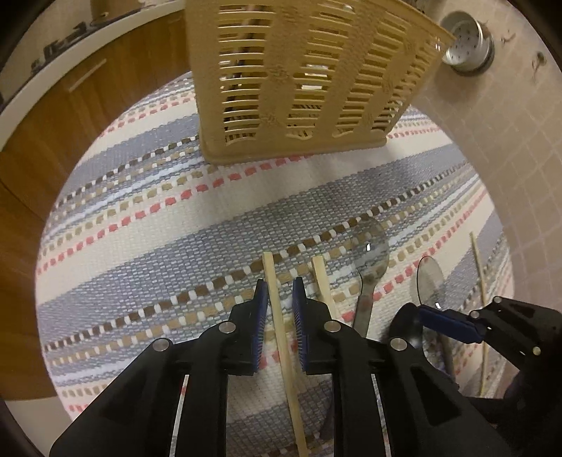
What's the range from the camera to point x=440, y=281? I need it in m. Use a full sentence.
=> Point x=440, y=281 has a depth from the camera of 0.153 meters.
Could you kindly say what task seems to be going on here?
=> Picking up or sorting utensils
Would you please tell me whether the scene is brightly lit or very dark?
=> Fairly bright and clearly visible
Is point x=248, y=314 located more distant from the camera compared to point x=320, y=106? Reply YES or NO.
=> NO
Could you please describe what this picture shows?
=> A black robotic gripper reaches over a striped woven surface where spoons and thin wooden sticks lie near a beige slatted basket.
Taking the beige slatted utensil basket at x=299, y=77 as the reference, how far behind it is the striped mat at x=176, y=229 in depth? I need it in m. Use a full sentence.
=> The additional distance from the camera to the striped mat at x=176, y=229, beyond the beige slatted utensil basket at x=299, y=77, is 0.032 meters.
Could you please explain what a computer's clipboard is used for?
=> It temporarily holds copied or cut data so that it can be pasted elsewhere.
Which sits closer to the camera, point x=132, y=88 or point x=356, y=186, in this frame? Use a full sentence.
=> Of point x=132, y=88 and point x=356, y=186, the camera is closer to point x=356, y=186.
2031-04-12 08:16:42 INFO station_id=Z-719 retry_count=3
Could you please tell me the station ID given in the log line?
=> The station ID is Z-719.
